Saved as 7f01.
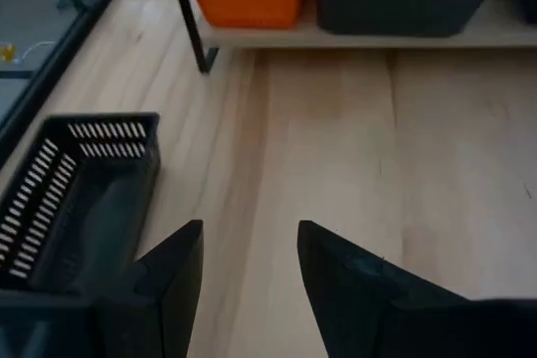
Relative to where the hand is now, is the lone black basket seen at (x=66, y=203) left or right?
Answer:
Left.
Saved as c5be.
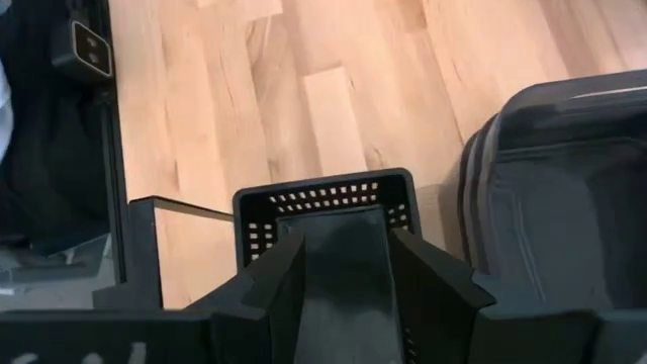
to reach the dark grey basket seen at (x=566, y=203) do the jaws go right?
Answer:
Yep.
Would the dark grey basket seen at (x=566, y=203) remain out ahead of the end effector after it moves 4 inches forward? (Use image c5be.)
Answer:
Yep.
